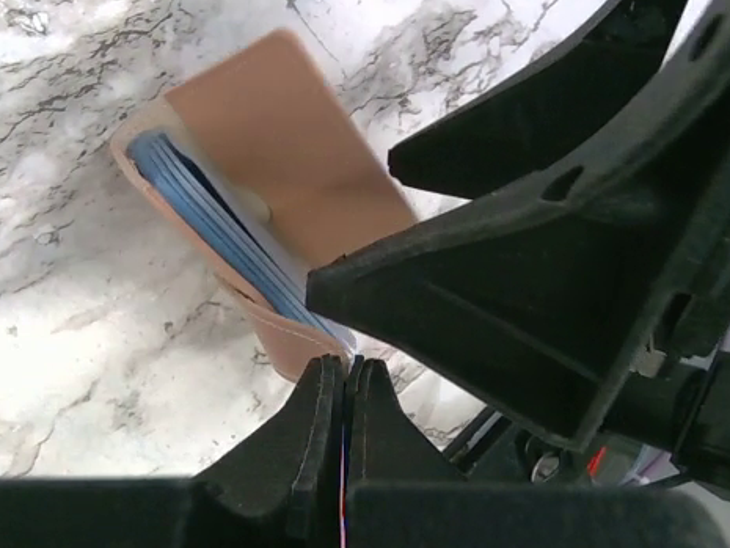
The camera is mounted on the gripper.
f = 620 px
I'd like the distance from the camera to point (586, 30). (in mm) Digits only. 183
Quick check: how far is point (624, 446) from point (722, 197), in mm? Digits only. 433
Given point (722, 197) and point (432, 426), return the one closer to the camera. point (722, 197)
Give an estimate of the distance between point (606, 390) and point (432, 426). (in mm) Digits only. 224
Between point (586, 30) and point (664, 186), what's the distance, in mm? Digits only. 92
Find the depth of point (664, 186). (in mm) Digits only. 111
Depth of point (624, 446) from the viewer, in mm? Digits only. 481
